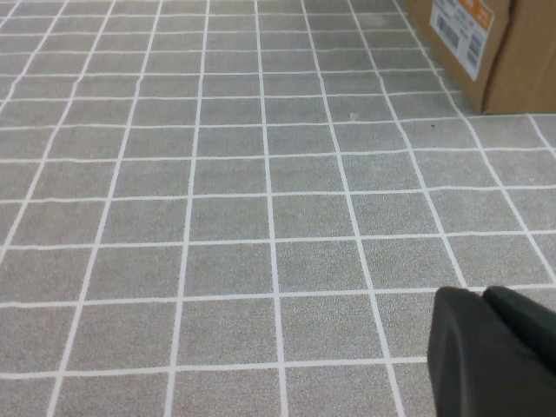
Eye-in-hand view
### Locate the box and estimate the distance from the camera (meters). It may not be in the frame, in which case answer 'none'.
column 473, row 39, 0.395 m

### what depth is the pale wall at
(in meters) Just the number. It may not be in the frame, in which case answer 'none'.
none

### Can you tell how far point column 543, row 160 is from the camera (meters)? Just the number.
0.358

